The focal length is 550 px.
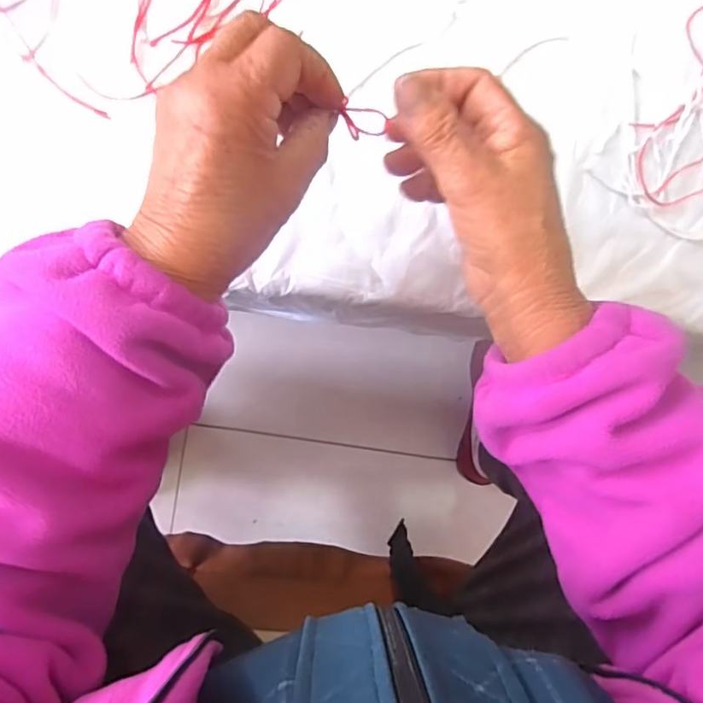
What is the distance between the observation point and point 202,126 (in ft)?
0.722

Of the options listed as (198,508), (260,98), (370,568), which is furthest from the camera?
(198,508)

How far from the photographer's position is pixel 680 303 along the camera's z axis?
1.275 ft

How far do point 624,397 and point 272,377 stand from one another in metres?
0.586

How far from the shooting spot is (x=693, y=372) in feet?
1.508

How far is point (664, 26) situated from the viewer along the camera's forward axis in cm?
39.0

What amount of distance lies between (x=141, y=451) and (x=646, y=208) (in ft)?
1.187

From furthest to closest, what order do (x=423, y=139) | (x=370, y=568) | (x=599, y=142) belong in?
(x=370, y=568)
(x=599, y=142)
(x=423, y=139)

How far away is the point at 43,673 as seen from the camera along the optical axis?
23.1 centimetres

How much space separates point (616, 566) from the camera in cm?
25.7

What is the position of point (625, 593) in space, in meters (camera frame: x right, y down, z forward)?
(0.132, 0.116, 0.256)

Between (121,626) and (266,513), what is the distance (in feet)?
1.439

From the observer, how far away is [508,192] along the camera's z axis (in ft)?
0.804

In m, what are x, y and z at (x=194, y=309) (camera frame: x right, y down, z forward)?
(-0.068, -0.018, 0.243)

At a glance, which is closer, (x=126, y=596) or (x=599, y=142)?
(x=126, y=596)

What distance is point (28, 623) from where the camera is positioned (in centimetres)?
23.9

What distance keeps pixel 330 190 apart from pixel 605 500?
256 mm

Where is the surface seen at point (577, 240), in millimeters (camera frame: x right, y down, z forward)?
(160, -78, 388)

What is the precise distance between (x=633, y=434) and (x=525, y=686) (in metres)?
0.116

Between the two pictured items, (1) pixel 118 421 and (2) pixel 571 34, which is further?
(2) pixel 571 34

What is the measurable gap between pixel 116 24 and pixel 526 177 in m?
0.291

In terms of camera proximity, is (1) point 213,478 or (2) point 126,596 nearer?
(2) point 126,596

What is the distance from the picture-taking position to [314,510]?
0.779 meters
